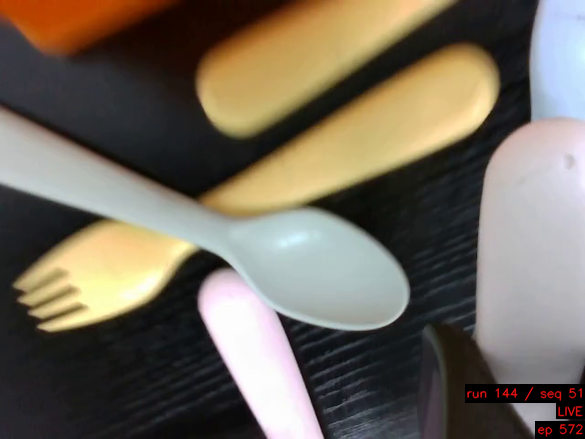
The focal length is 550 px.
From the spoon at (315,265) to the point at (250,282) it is 0.021 metres.
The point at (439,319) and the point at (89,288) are 0.115 metres apart.
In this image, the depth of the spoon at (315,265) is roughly 0.174 metres.
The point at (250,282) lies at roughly 0.176 metres from the camera.
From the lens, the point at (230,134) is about 0.174 metres away.
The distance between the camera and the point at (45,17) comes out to 0.167 metres.
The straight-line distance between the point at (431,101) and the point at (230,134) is 0.062 metres.
